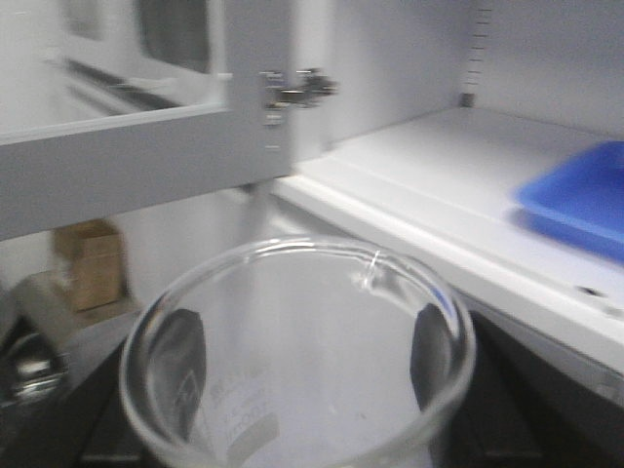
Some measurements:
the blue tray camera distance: 20.5 inches
